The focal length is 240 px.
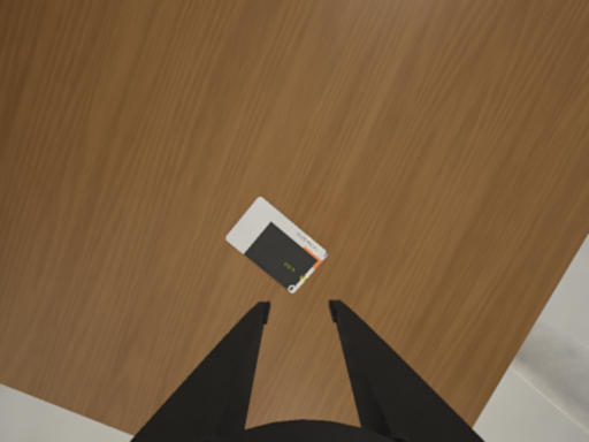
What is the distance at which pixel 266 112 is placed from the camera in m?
0.220

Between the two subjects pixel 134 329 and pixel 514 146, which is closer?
pixel 514 146

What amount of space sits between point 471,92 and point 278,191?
0.628 ft

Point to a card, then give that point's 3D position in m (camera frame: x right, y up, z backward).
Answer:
[276,245], at (-0.017, -0.024, -0.234)

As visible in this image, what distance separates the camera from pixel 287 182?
0.228 metres

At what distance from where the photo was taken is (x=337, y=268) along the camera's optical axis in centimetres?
23.7

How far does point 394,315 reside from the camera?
9.52 inches

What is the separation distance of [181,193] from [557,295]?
1732 millimetres

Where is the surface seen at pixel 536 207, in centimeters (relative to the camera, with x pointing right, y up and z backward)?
(22.5, 1.2, -22.7)

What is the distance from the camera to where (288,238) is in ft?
0.766

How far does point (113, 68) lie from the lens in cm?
21.8

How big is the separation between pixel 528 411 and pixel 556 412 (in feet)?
0.465

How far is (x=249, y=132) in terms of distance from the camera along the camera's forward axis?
22.3 cm

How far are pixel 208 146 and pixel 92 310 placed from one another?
0.203m

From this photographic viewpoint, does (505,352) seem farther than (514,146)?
Yes

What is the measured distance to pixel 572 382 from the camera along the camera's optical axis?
286mm

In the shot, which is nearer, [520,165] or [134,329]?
[520,165]

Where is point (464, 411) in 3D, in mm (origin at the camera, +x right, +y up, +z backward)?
(176, -198, -253)
